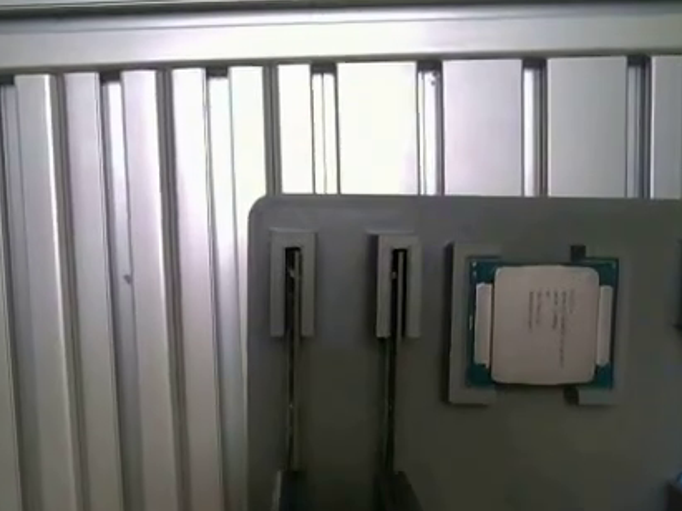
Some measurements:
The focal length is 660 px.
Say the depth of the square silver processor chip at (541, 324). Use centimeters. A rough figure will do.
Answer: 24cm from the camera.
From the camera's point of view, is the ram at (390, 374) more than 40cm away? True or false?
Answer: false
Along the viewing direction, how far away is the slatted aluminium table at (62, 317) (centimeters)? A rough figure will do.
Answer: 24cm or so.
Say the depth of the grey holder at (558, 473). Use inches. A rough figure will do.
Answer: It's about 10in away.
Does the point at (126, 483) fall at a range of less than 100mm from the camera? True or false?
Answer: false
